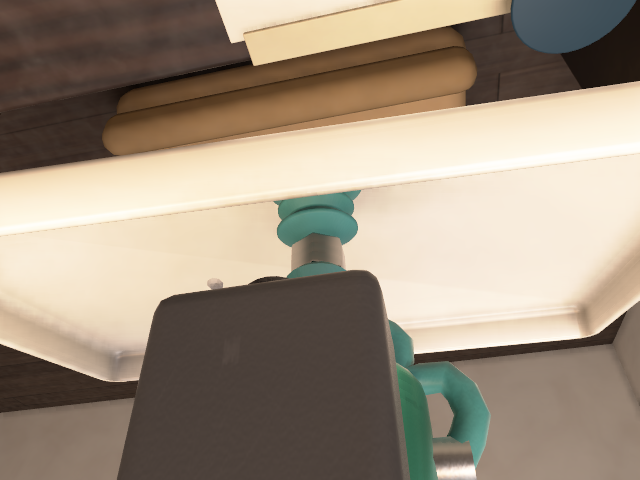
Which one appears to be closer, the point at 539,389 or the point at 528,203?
the point at 528,203

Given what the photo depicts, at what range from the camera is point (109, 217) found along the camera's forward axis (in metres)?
0.113

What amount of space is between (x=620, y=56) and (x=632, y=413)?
2205mm

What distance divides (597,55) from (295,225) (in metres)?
1.306

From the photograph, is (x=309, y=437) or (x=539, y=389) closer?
(x=309, y=437)

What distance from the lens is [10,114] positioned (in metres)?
1.623

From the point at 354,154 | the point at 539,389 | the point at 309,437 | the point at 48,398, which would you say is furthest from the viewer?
the point at 48,398

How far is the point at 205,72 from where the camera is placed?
1524 mm

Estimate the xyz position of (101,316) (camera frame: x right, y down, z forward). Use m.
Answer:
(-0.092, 0.032, 0.216)

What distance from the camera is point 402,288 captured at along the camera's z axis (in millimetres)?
207

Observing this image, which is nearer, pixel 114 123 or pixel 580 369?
pixel 114 123

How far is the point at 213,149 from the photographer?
0.116 m

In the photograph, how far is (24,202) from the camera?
0.385 ft

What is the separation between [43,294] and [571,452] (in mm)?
2908

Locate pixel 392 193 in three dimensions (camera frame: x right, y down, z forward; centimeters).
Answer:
(2.0, -1.3, 14.0)

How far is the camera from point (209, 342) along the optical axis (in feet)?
0.211

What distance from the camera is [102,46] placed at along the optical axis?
639mm

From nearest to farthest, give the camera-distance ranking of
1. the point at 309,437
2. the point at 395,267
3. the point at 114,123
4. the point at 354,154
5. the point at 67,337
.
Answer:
1. the point at 309,437
2. the point at 354,154
3. the point at 395,267
4. the point at 67,337
5. the point at 114,123

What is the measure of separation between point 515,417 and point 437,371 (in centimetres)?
294.6

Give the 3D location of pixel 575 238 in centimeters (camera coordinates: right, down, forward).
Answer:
(8.7, -0.1, 17.4)

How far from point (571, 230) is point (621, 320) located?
9.606ft

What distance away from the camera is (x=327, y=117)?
1365 mm

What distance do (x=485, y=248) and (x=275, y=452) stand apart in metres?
0.139
